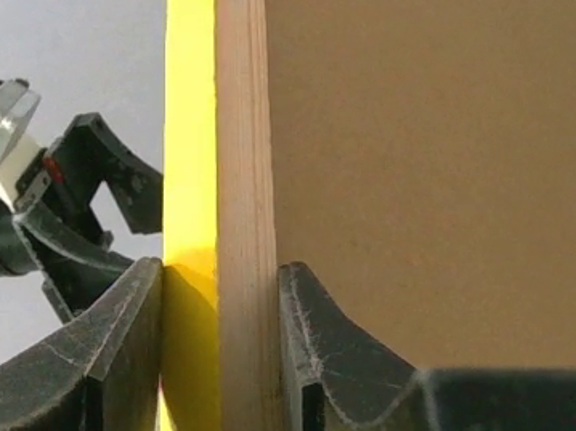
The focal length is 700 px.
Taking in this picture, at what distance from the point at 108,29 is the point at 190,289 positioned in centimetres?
73.5

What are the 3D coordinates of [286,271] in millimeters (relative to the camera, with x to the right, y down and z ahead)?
(-1, 10, 130)

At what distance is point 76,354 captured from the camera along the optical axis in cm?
8.9

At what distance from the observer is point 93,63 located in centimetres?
79.9

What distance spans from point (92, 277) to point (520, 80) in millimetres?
289

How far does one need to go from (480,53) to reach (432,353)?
0.112m

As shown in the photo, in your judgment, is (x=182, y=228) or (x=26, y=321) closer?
(x=182, y=228)

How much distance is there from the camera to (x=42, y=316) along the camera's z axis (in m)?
0.855

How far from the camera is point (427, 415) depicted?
36mm

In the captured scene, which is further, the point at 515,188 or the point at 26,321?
the point at 26,321

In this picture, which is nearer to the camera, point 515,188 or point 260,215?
point 260,215

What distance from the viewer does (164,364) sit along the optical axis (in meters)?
0.125

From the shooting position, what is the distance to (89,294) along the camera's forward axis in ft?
1.439

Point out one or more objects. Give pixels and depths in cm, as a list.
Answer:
- yellow rail [191, 92]: 13.9 cm
- brown backing board [478, 124]: 22.4 cm

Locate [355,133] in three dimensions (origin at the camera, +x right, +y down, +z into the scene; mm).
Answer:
(17, -21, 179)

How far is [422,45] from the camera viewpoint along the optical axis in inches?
8.42

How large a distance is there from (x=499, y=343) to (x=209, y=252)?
0.108m

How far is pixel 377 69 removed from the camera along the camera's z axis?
194mm
